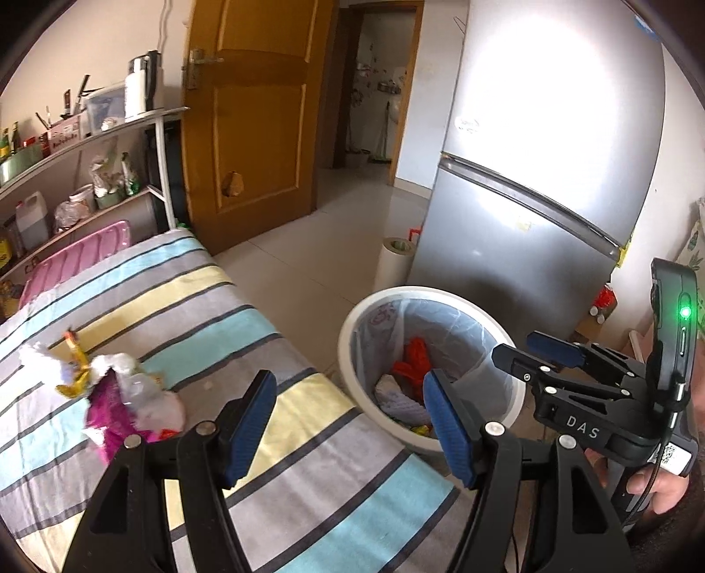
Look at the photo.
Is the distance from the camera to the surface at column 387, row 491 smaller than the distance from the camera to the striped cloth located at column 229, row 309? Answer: yep
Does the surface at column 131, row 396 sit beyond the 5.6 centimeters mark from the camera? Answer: yep
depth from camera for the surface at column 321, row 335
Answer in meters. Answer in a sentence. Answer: From where the picture was taken, the surface at column 321, row 335 is about 0.931 meters away.
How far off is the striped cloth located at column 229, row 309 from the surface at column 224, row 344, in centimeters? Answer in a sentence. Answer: The actual distance between the surface at column 224, row 344 and the striped cloth located at column 229, row 309 is close to 4.7 centimeters.
